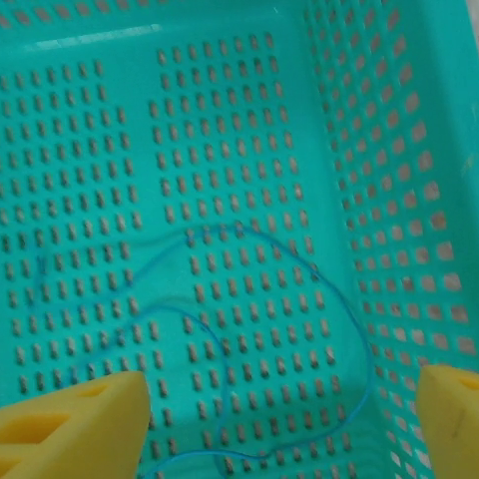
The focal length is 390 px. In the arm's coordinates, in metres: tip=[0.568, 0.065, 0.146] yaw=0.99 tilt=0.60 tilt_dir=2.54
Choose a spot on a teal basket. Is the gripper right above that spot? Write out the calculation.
Teal basket: pixel (127, 127)
Where the gripper would land: (278, 340)
Error right in the image ≈ -0.083 m
Error up in the image ≈ 0.119 m
Image right, in the arm's axes = (cos(yaw), sin(yaw)) = (cos(0.99), sin(0.99)) = (0.549, 0.836)
Image up, in the arm's axes = (-sin(yaw), cos(yaw)) = (-0.836, 0.549)
Move = error right × image right + error up × image up = -0.083 × (0.549, 0.836) + 0.119 × (-0.836, 0.549) = (-0.145, -0.004) m
Goal = tip + move = (0.568, 0.065) + (-0.145, -0.004) = (0.423, 0.061) m
Distance to move = √((-0.145)² + (-0.004)²) = 0.145 m
Lined up (within 0.02 m)? 0.145 ≥ 0.02, so no
